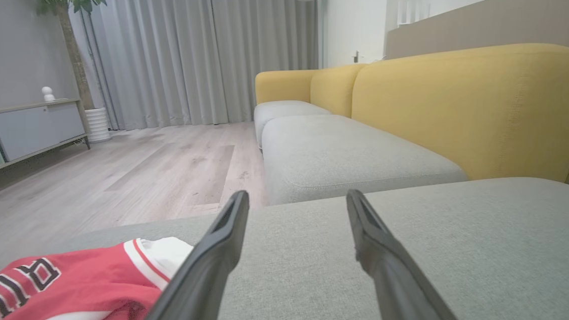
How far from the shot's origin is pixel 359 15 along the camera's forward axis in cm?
214.0

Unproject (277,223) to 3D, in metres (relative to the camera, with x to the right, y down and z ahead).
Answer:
(-0.011, 0.101, 0.383)

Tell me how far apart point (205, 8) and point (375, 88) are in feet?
9.217

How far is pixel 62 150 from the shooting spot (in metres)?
2.525

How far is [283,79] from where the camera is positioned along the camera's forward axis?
2.702m

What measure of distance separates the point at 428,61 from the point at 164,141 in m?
2.542

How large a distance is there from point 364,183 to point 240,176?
3.548ft

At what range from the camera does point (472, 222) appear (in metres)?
0.340

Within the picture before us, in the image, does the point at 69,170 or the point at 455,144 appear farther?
the point at 69,170

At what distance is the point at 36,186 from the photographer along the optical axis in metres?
1.597

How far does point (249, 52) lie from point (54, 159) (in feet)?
8.023

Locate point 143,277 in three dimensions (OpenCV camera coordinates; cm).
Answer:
(-14.2, 11.8, 24.2)

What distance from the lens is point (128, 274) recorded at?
0.785 ft

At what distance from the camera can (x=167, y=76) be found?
11.077ft

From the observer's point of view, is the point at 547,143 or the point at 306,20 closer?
the point at 547,143

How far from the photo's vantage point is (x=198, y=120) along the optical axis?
3.562 metres

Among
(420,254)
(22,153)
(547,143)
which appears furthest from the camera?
(22,153)
